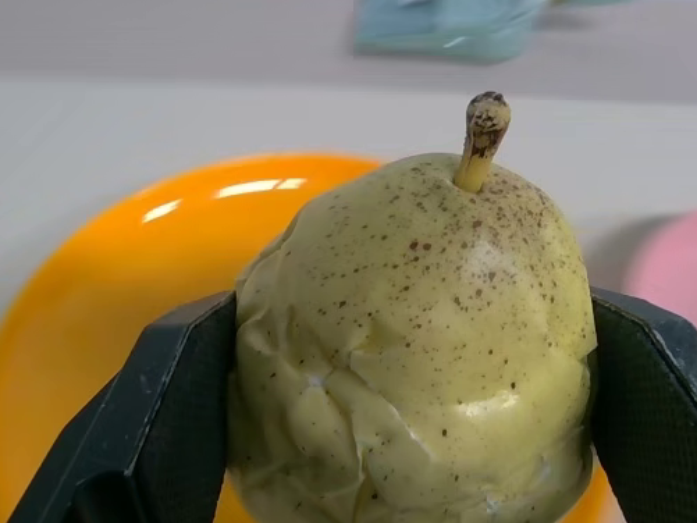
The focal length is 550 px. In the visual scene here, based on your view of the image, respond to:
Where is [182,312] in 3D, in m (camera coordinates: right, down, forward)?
(-0.026, 0.008, 0.086)

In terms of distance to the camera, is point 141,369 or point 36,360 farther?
point 36,360

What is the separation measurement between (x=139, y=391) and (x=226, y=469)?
2.7cm

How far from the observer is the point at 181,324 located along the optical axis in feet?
0.26

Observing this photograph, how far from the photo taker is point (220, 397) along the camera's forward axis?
8.5cm

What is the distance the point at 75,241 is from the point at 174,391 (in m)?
0.17

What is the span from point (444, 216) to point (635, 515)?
0.05 meters

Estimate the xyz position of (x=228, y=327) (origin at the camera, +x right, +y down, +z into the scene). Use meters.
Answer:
(-0.020, 0.011, 0.091)

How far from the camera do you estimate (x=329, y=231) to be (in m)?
0.08

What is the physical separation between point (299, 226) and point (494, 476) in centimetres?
4.6

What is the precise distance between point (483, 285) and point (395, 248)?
13mm

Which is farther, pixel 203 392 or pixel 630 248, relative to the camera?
pixel 630 248

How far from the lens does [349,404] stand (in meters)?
0.07

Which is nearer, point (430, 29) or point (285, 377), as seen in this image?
point (285, 377)

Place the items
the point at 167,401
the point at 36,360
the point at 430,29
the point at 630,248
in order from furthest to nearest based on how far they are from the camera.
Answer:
1. the point at 430,29
2. the point at 630,248
3. the point at 36,360
4. the point at 167,401

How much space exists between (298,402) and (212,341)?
0.059 feet

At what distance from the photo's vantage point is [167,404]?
67 mm

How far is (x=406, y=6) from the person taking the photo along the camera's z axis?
0.40 meters

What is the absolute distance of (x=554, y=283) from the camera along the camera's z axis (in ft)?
0.26

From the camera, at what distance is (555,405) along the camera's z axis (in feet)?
0.25

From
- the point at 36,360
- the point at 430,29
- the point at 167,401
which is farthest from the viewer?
the point at 430,29

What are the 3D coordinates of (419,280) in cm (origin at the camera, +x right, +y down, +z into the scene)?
(0.9, 0.2, 7.2)

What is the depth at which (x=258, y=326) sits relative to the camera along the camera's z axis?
0.08m
